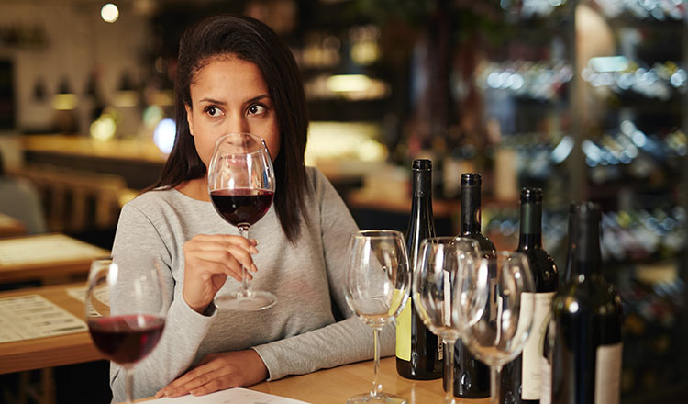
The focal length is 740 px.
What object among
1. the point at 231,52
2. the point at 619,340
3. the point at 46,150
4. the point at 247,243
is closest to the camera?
the point at 619,340

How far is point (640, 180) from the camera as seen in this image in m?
4.15

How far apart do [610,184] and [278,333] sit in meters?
2.98

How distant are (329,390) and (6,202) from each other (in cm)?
405

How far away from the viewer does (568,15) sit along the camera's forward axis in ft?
12.3

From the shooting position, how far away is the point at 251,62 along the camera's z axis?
1.47 metres

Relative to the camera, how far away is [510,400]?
3.63 ft

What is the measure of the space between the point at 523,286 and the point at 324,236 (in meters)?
0.82

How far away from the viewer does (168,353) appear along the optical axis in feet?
4.09

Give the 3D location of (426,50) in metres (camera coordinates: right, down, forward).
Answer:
(0.45, -0.83, 4.07)

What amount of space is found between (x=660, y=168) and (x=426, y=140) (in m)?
1.32

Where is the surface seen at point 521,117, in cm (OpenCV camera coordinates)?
(104, -49, 434)

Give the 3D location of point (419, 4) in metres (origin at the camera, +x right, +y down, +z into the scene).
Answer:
(0.39, -1.03, 3.85)

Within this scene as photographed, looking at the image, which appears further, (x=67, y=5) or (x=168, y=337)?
(x=67, y=5)

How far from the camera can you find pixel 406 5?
152 inches

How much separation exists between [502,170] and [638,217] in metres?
0.97

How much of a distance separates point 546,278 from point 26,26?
1157 centimetres

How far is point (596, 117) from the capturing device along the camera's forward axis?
392cm

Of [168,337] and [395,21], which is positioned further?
[395,21]

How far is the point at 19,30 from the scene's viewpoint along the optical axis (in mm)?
10922

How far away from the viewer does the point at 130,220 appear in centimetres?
145

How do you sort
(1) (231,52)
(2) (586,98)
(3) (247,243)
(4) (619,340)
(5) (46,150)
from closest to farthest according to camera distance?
(4) (619,340) → (3) (247,243) → (1) (231,52) → (2) (586,98) → (5) (46,150)

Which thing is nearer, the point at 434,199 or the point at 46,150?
the point at 434,199
